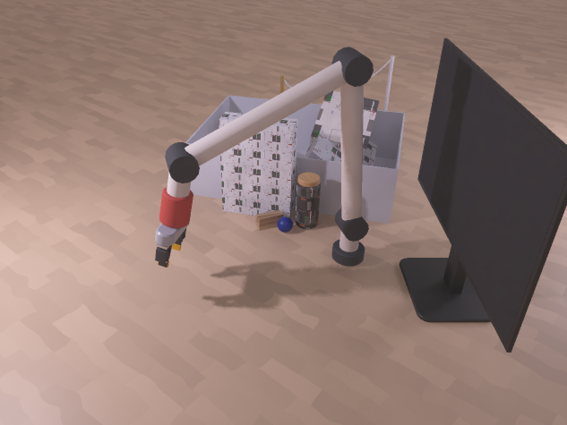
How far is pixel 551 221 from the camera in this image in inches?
31.47

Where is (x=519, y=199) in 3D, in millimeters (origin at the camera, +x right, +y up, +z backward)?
(389, 22, -894)

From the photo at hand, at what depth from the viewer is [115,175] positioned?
1.681 metres

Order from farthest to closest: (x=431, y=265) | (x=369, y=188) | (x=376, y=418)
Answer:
(x=369, y=188) > (x=431, y=265) > (x=376, y=418)

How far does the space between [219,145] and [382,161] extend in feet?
2.889

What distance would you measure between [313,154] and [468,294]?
537mm

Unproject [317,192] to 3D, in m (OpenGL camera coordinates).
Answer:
(0.089, 0.052, -1.395)

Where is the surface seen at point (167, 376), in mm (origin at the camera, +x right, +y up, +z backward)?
(-228, -321, -1022)

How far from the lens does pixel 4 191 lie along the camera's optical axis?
1.586m

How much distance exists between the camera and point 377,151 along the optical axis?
1.811 meters

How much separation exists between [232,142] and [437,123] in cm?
53.2

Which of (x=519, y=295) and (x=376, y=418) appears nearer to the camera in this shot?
(x=519, y=295)

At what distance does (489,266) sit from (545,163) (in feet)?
0.849

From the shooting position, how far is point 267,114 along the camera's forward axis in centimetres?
104.8

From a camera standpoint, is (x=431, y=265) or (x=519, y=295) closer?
(x=519, y=295)

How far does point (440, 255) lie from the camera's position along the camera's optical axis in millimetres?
1373

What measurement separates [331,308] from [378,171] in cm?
41.4

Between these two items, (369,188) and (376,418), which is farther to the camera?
(369,188)

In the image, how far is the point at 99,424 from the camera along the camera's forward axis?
0.927 m

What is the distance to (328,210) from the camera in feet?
4.962

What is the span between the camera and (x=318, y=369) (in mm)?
1051

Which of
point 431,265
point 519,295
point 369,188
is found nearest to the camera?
point 519,295

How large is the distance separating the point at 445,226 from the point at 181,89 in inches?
59.26
